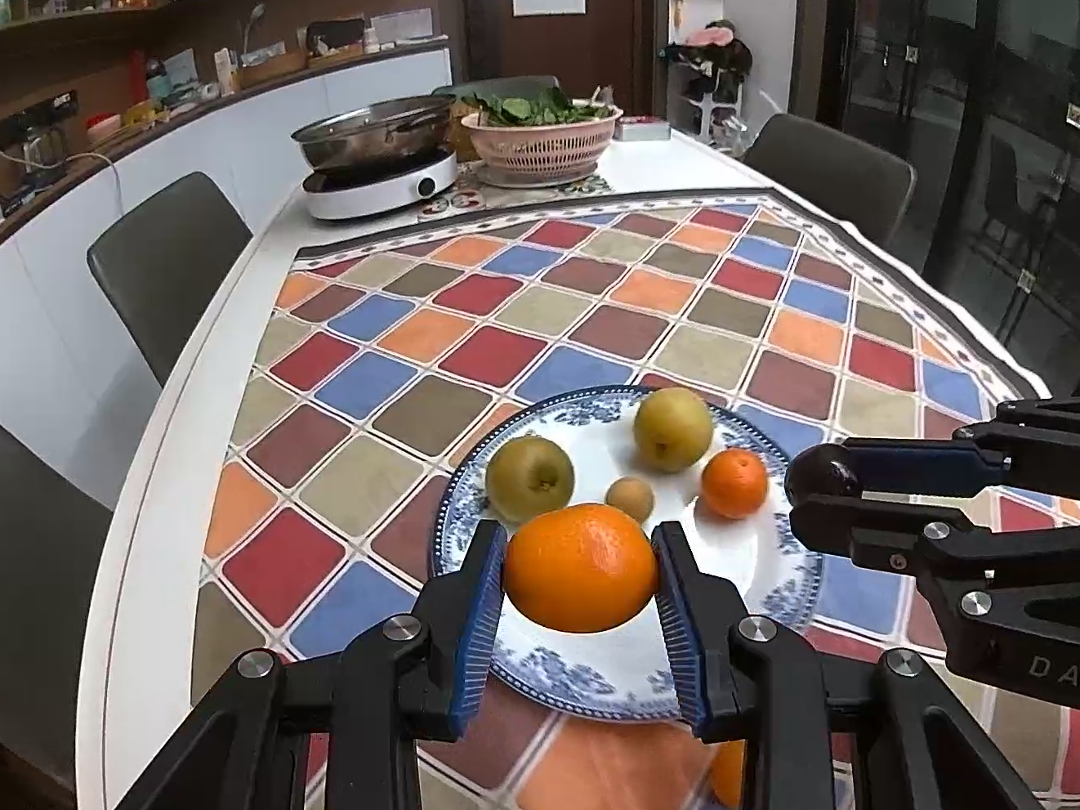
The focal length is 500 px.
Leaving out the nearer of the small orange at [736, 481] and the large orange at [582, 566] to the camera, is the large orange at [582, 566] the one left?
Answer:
No
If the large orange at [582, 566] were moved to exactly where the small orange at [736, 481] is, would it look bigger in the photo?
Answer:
No
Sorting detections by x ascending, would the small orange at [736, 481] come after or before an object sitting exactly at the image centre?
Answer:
After
